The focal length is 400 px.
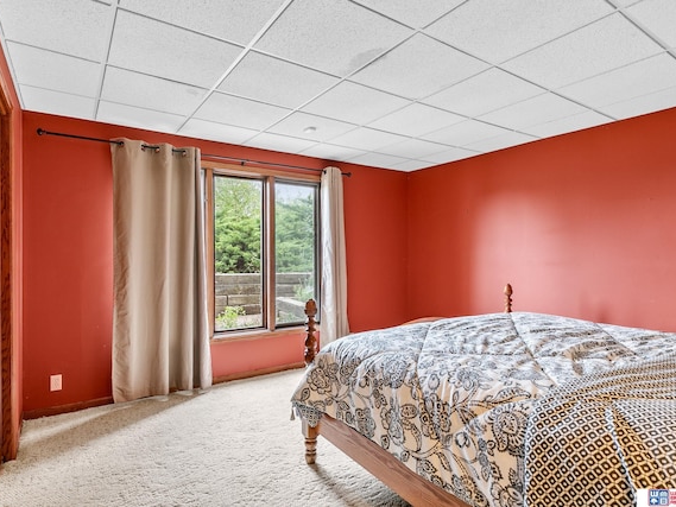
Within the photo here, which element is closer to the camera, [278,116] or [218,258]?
[278,116]

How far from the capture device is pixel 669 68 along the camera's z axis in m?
2.37

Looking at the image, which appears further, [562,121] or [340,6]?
[562,121]

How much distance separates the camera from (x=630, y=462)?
108cm

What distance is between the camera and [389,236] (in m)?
5.06

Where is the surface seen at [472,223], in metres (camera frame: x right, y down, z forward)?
(1.49, -0.33, 4.46)

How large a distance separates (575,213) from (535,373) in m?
2.46

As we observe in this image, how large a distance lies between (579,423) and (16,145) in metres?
3.44

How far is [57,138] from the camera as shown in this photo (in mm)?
3094

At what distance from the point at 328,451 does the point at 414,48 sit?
2435 millimetres

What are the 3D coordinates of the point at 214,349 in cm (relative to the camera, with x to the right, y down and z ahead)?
(-121, 94, 383)

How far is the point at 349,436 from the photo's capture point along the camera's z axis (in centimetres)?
208

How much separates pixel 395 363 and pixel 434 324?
3.00 ft

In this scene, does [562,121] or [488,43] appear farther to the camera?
[562,121]

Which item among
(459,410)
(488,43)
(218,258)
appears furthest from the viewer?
(218,258)

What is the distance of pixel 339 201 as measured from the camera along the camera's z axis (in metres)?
4.48

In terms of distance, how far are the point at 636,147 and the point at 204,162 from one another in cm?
367

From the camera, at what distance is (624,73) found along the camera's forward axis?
2412 mm

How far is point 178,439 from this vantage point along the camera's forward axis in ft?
8.70

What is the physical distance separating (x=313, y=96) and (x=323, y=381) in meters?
1.87

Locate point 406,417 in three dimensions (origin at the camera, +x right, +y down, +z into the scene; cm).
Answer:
(29, 69, 169)

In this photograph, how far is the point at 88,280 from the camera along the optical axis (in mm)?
3230

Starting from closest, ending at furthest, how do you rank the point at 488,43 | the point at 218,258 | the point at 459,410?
1. the point at 459,410
2. the point at 488,43
3. the point at 218,258
